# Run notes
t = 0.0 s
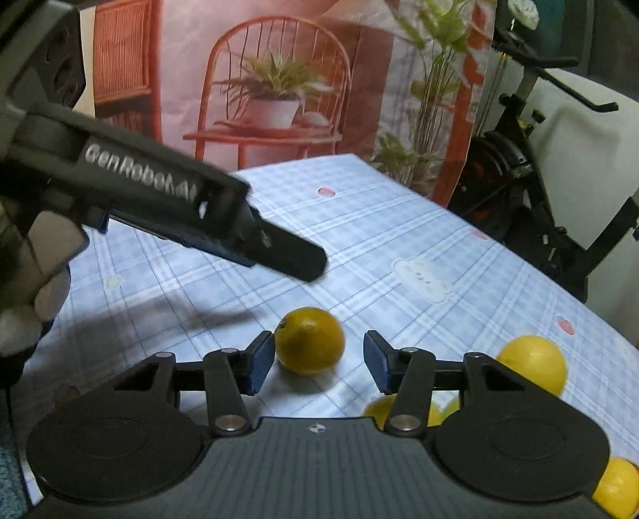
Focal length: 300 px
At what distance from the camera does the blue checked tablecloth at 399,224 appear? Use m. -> about 0.351 metres
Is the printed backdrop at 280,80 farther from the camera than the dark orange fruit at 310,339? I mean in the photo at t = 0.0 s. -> yes
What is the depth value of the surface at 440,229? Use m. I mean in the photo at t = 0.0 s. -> about 0.357 metres
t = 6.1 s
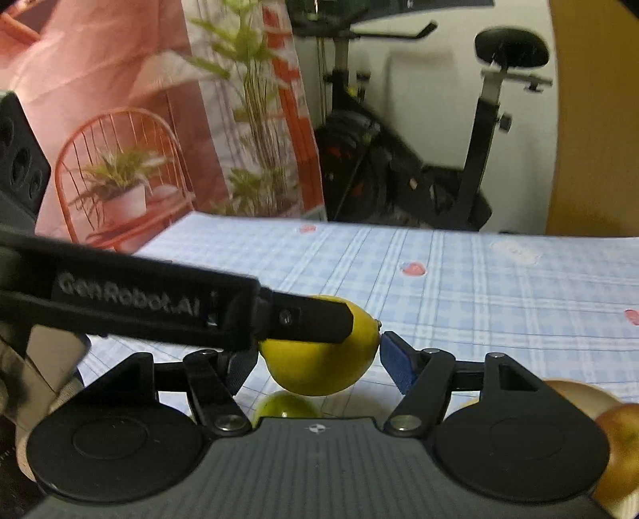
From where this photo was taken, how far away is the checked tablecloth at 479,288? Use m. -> about 0.264 metres
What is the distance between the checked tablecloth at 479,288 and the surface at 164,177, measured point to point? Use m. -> about 0.855 metres
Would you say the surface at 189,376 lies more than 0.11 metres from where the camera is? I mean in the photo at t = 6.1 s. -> no
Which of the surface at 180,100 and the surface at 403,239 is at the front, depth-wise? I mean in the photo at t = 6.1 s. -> the surface at 403,239
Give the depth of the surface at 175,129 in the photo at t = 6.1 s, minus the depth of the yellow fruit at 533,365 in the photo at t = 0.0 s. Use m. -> 0.608 metres
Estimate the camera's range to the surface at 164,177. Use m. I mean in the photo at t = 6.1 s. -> about 0.784 metres
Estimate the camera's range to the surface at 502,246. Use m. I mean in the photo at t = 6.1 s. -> about 0.312 metres
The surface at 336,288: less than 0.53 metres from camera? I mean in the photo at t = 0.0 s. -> yes
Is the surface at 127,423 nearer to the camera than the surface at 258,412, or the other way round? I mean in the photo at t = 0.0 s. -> the surface at 127,423
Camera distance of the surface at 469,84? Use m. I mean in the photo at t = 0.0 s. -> about 0.782 metres
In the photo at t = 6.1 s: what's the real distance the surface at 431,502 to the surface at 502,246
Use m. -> about 0.350 metres
